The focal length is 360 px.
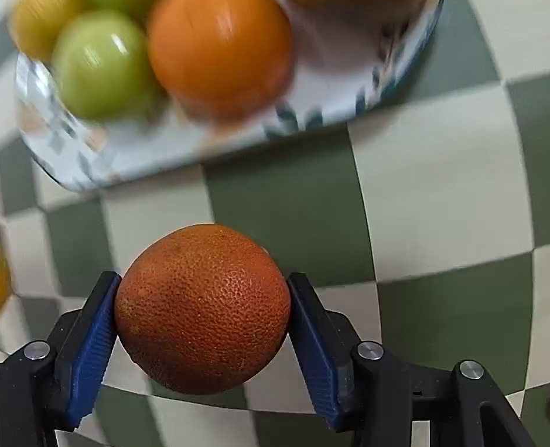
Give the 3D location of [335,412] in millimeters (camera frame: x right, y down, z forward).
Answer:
(15, 42, 71)

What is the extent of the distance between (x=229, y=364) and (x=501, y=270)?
132mm

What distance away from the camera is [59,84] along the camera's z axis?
14.3cm

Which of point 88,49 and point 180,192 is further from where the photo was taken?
point 180,192

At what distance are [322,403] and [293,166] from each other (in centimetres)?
11.8

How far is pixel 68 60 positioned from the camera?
0.14m

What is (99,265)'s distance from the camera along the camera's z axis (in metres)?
0.23

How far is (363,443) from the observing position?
0.188ft

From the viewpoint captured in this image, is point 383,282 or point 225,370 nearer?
point 225,370

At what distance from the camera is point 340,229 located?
0.17m

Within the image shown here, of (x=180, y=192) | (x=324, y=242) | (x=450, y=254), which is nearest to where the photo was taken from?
(x=450, y=254)

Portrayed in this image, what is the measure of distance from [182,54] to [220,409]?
0.20 m

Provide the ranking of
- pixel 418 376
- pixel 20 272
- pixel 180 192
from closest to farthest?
1. pixel 418 376
2. pixel 180 192
3. pixel 20 272

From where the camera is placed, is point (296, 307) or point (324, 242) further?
point (324, 242)

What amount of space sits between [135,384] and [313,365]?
0.20 metres

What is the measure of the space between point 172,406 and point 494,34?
29.0 cm

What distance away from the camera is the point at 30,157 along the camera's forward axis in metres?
0.25

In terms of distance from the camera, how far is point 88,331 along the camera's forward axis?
82mm

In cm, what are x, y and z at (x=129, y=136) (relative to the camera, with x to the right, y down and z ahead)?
(-8.4, -5.0, 19.4)

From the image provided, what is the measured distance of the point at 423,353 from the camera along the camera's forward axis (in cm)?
16.3

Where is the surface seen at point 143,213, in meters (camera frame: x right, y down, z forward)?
(-0.080, -0.005, 0.210)

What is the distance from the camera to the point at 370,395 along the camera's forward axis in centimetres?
7.1

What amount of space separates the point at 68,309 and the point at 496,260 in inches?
11.46
